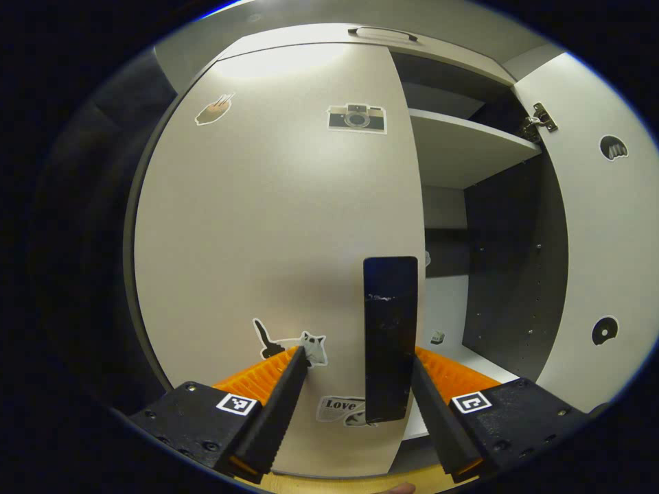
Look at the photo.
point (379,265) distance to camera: 4.3 in
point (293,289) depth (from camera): 5.6 in
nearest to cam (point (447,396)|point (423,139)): point (447,396)
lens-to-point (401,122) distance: 5.8 in
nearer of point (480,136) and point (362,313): point (362,313)
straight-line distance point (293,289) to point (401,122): 6.7 in
